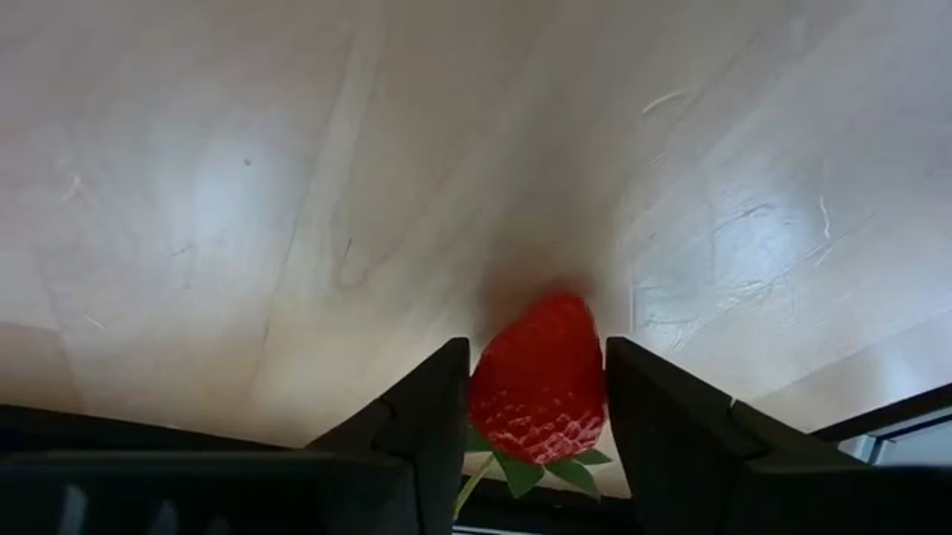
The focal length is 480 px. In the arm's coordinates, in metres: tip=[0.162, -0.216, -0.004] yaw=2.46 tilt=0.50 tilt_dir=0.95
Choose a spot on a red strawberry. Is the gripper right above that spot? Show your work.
Red strawberry: pixel (539, 390)
Where the gripper would land: (524, 356)
Gap right in the picture: about 0.002 m
Gap up in the picture: about 0.004 m
Picture right, in the arm's axes = (cos(yaw), sin(yaw)) = (cos(2.46), sin(2.46)) = (-0.777, 0.630)
Picture up, in the arm's axes = (-sin(yaw), cos(yaw)) = (-0.630, -0.777)
Move = gap right * picture right + gap up * picture up = 0.002 * (-0.777, 0.630) + 0.004 * (-0.630, -0.777) = (-0.004, -0.002) m
Goal = tip + move = (0.162, -0.216) + (-0.004, -0.002) = (0.158, -0.218) m
Length of the move = sqrt((-0.004)^2 + (-0.002)^2) = 0.004 m
Lined up (within 0.02 m)? 0.004 < 0.02, so yes
